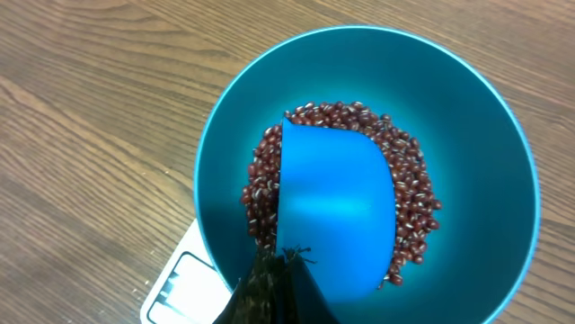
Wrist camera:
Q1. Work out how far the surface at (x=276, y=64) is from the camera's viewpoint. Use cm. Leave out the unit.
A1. 17

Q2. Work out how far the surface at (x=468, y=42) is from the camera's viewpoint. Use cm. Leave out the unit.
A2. 28

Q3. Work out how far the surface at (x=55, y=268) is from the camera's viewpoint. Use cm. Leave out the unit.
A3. 23

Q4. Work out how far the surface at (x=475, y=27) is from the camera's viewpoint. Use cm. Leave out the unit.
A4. 28

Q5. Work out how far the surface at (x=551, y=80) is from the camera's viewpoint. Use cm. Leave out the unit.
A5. 27

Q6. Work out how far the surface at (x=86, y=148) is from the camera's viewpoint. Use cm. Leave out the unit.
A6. 25

